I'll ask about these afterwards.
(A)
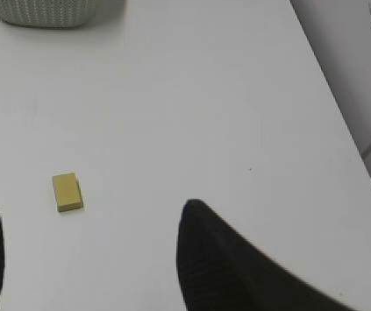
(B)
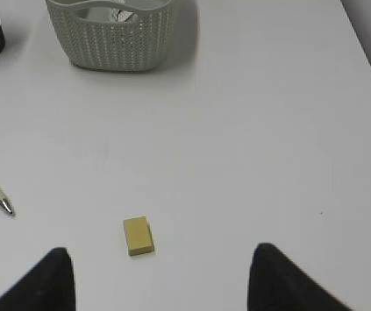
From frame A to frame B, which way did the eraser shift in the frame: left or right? right
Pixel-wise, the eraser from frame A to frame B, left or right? right
